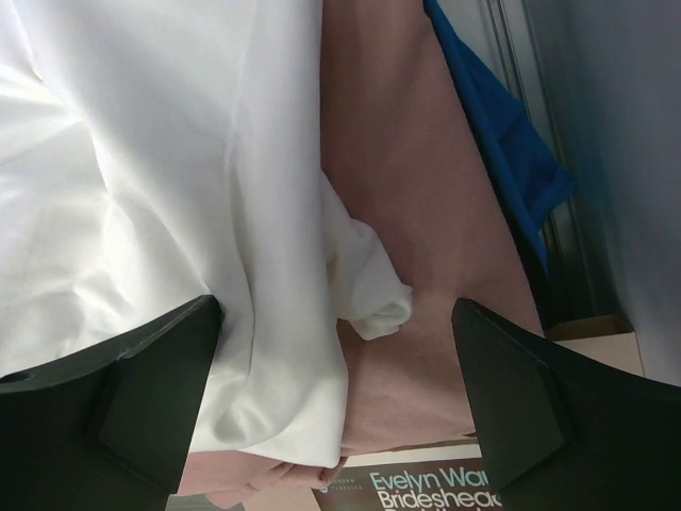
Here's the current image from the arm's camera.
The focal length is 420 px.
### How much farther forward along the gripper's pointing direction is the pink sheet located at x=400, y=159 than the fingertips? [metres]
0.03 metres

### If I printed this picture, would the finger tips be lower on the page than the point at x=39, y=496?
no

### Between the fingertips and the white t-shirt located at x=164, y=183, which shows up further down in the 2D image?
the fingertips

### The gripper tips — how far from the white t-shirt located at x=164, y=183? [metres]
0.07 metres

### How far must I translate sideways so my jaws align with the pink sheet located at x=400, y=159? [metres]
0.02 metres right

